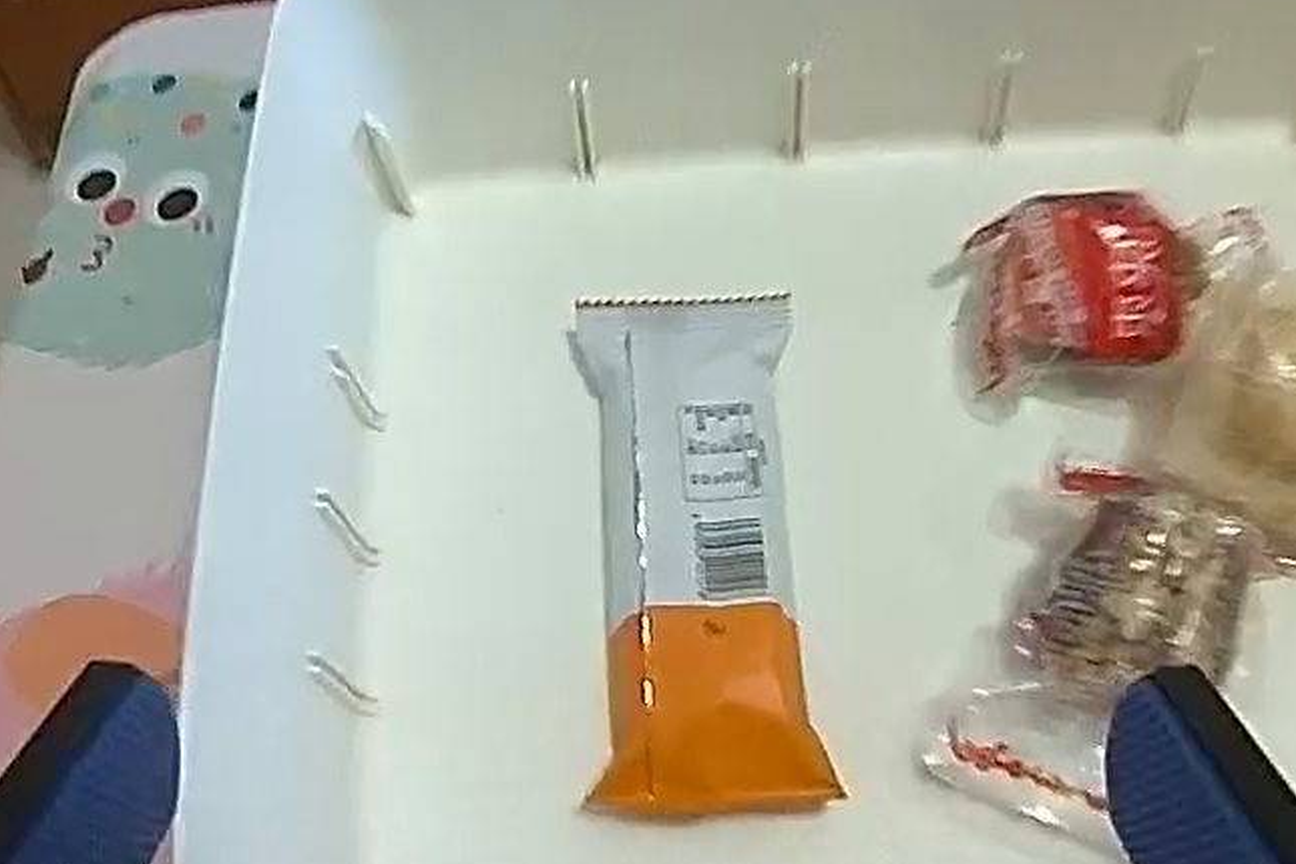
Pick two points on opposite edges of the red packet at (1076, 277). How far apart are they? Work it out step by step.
Real size ≈ 4.6 cm
Edges: (1062, 193), (1094, 374)
Size in pixels = √((1094 - 1062)² + (374 - 193)²) = 184 px
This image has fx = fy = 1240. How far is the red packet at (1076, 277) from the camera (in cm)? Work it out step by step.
Distance = focal length × real size / size in pixels = 1240 × 4.6 / 184 = 31.0 cm
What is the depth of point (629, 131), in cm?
33.7
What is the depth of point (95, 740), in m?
0.093
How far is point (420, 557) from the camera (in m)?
0.290
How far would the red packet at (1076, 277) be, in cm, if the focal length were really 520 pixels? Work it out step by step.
Distance = focal length × real size / size in pixels = 520 × 4.6 / 184 = 13.0 cm
